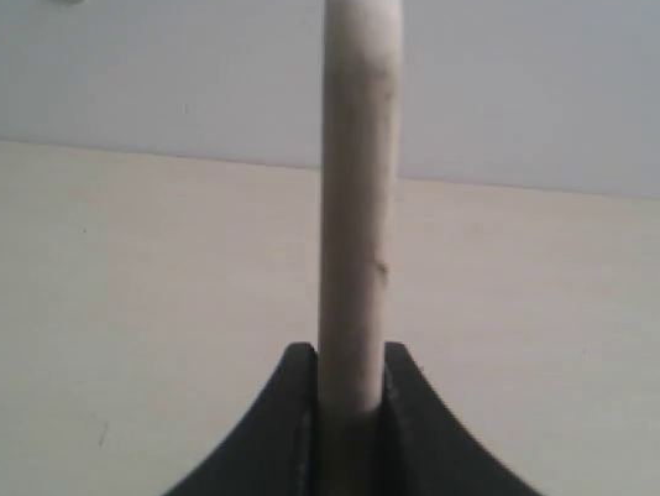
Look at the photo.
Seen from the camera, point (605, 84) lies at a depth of 50.4 cm.
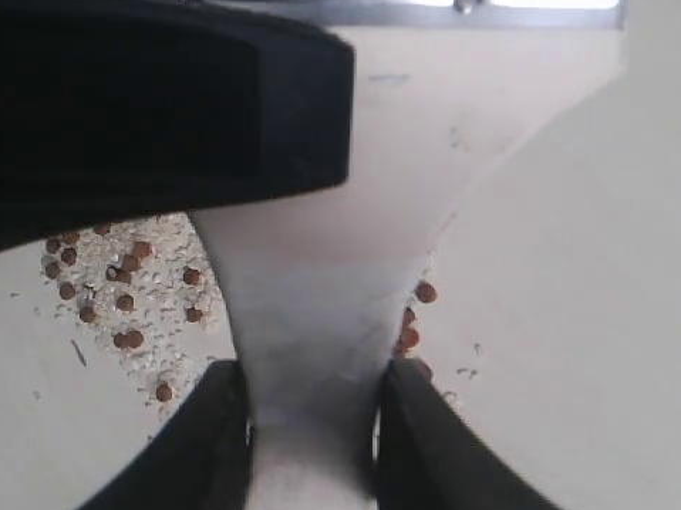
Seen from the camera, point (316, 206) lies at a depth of 10.2 cm.
